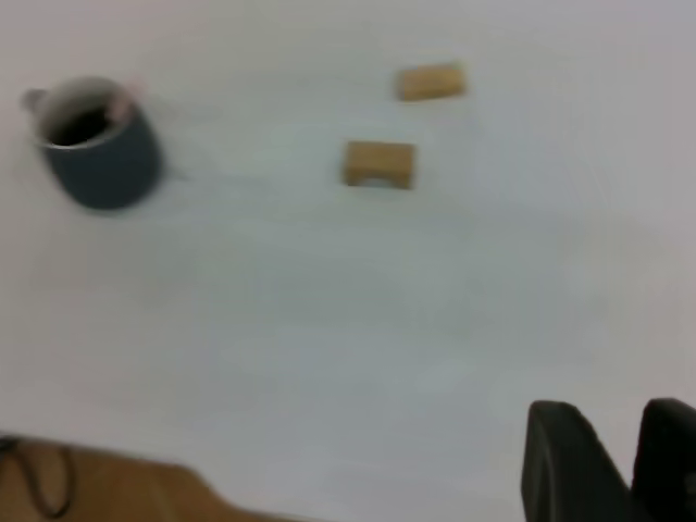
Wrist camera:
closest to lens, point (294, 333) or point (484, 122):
Point (294, 333)
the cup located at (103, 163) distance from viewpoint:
54.0 cm
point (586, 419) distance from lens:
48.7 cm
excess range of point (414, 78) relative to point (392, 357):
13.1 cm
